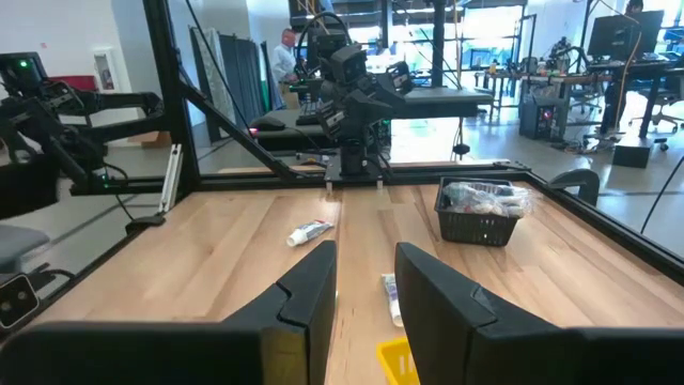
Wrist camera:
Only counting the approach direction, the black basket near (476, 229) is forward of the fingertip plane by 13.1 inches.
Right now, the white travel toothpaste tube near (310, 230) is 16.9 inches from the gripper tips.
Aligning the TCP with the black basket near (476, 229) requires a shift to the right.
